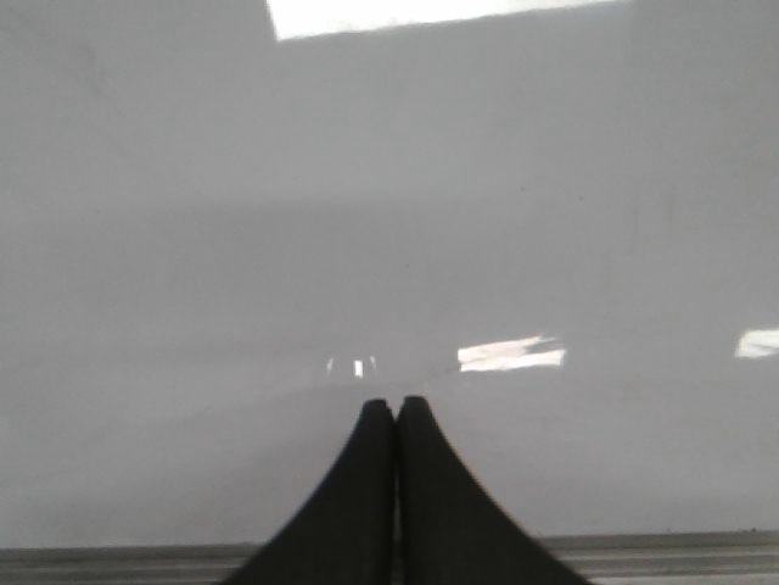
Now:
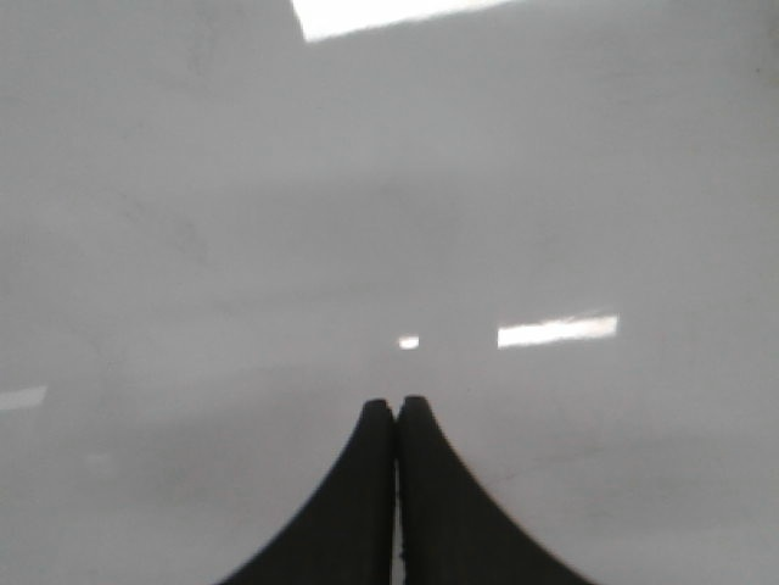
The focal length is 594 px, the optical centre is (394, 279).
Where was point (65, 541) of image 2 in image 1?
out of view
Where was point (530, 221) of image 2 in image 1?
[488, 77]
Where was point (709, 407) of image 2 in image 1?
[677, 300]
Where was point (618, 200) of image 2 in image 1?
[590, 59]
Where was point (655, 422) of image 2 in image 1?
[616, 314]
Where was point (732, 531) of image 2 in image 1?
[697, 445]
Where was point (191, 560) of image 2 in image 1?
[48, 461]
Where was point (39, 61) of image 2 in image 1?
out of view
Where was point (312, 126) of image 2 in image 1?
out of view
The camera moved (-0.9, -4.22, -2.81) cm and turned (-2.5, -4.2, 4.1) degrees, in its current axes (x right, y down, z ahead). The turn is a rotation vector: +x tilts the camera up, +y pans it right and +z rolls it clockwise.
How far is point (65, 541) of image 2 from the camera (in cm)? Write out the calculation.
Match in image 1: out of view, so can't triangulate
Depth by eye ≈ 18.9 cm
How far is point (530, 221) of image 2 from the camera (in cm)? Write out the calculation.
Match in image 1: (488, 77)
Lens distortion: small
With the camera's turn undone = (488, 77) rotated by (2.5, 4.2, -4.1) degrees = (519, 37)
Parallax in y = 37 − 221 = -184 px
Pixels from centre = 37 − 279 = -242 px
Depth = (focal length × move down − pixels from centre × move ahead) ÷ parallax = (594 × (-4.22) − (-242) × (-2.81)) ÷ (-184) = (-2506.68 − 680.02) ÷ (-184) = -3186.7 ÷ (-184) = 17.3 cm
